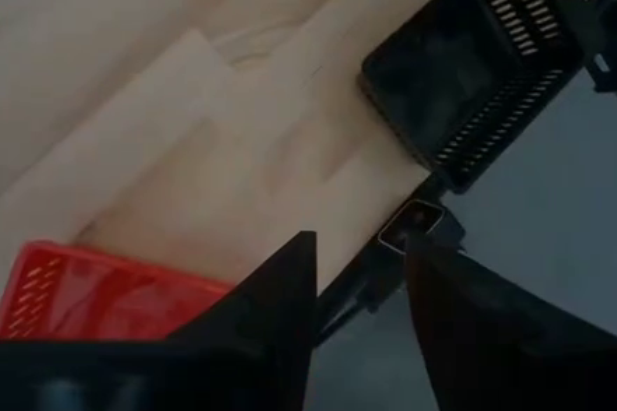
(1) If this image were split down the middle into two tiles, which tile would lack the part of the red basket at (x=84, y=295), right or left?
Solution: right
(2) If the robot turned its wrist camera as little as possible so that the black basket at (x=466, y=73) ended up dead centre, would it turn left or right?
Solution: right
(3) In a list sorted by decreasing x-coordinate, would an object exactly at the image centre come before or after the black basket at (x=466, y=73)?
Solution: after
